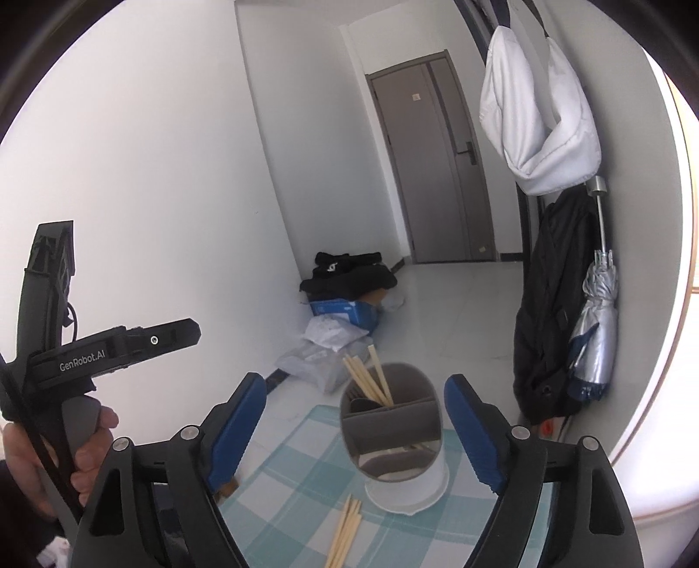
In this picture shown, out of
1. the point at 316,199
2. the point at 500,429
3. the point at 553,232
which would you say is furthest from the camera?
the point at 316,199

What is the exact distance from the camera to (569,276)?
320 millimetres

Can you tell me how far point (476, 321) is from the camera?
1444 mm

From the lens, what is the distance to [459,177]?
6.826 ft

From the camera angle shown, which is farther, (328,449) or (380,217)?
(380,217)

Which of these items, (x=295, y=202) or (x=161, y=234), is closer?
(x=161, y=234)

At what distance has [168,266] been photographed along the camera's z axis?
0.868m

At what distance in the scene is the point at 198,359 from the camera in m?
0.981

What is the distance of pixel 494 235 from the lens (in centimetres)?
216.5

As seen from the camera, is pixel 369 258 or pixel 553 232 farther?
pixel 369 258

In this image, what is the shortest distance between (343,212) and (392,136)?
1.084 meters

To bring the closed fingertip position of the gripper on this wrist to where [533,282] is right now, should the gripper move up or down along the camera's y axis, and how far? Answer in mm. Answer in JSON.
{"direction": "up", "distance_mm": 71}

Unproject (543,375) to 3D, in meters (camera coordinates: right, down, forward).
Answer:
(0.330, 0.129, 0.383)

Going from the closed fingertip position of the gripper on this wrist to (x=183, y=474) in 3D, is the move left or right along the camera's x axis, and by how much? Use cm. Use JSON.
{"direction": "left", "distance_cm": 5.2}

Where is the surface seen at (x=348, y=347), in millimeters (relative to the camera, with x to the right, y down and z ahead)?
(-42, 217, 1313)

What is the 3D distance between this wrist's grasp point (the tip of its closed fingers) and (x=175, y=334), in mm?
120

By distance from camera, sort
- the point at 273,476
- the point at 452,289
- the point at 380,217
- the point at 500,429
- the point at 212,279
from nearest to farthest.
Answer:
the point at 500,429, the point at 273,476, the point at 212,279, the point at 452,289, the point at 380,217

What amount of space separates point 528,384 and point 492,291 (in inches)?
58.65

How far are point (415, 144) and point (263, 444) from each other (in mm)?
2532

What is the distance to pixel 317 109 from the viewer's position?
5.132 feet

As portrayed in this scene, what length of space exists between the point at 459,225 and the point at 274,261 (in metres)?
1.766

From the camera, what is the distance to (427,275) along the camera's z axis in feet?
7.631

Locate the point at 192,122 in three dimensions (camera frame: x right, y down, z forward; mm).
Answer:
(-746, -822, 842)

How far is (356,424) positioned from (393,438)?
4.9 cm

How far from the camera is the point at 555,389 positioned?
14.14 inches

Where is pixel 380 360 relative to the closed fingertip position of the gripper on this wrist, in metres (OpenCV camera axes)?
(0.117, 0.251, 1.212)

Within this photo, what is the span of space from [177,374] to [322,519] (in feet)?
3.027
